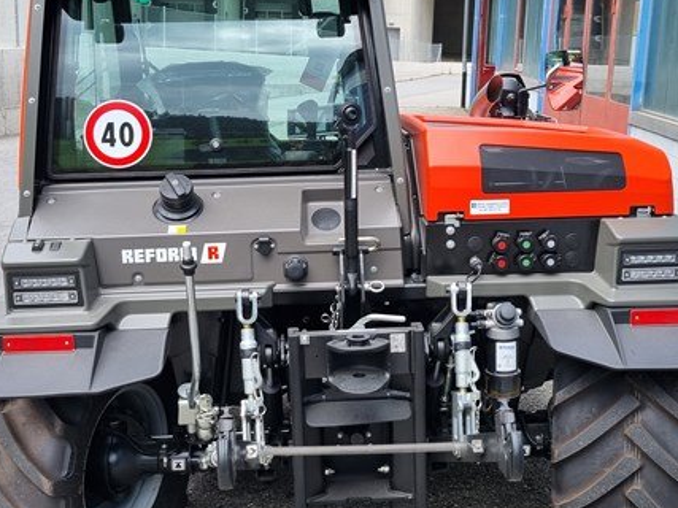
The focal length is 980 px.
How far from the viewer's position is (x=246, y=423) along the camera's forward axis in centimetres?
315

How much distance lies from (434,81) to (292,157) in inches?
1242

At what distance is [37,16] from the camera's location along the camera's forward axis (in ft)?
11.1

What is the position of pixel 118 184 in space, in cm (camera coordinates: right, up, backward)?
(-79, 25, -351)

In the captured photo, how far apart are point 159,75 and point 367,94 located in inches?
29.8

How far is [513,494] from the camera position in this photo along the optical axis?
13.9 ft

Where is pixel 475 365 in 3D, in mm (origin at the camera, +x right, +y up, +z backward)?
(448, -367, -3228)

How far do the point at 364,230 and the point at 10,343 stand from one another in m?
1.20

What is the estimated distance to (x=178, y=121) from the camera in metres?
3.54

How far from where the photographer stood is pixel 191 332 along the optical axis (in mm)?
3007

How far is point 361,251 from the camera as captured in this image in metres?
3.27

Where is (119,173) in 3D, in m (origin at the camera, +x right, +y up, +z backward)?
(-0.79, 0.29, -3.52)

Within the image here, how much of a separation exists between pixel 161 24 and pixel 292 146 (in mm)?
643

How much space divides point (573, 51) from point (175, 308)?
11.6m

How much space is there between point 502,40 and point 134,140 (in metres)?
21.0

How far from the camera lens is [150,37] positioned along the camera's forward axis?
3.52 metres

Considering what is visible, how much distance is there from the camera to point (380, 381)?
309cm

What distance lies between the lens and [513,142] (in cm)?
343
